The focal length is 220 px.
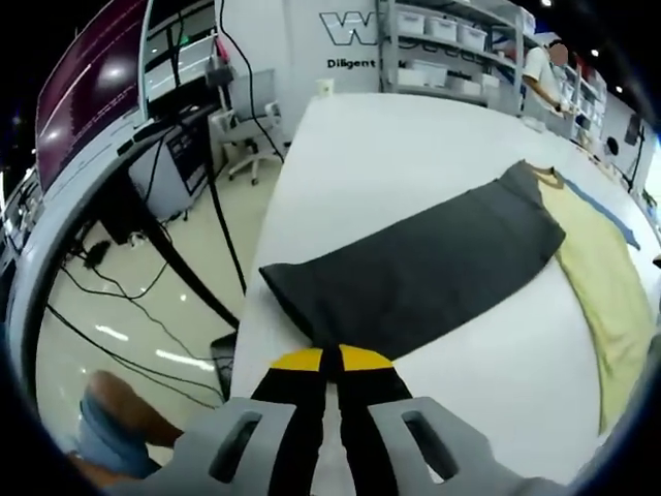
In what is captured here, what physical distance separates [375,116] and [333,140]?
0.654 feet

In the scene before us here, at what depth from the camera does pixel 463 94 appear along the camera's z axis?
1.516 meters

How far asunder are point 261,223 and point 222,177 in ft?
3.325

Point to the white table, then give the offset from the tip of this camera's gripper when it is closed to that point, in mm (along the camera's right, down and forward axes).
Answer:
[392,155], offset (88, -185, 172)

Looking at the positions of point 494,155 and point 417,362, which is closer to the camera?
point 417,362

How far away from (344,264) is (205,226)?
5.239 ft

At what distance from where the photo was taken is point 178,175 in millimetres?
1340

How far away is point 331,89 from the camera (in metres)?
0.660

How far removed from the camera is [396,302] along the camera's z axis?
5.60 inches

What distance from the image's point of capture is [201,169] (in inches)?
66.21

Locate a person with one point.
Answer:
(542, 72)

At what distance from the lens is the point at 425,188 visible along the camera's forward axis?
23.3cm

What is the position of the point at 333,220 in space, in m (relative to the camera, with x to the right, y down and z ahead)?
(-0.002, -0.025, 0.204)

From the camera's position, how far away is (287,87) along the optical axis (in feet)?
5.754

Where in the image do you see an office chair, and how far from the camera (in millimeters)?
(248, 129), 1566 millimeters

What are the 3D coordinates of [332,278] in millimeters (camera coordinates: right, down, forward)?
(-2, 23, 160)

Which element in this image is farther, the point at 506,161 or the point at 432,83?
the point at 432,83

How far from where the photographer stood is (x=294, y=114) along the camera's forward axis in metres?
2.176

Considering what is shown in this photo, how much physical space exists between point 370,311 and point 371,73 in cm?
264.9

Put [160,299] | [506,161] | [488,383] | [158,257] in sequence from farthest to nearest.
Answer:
[158,257] → [160,299] → [506,161] → [488,383]
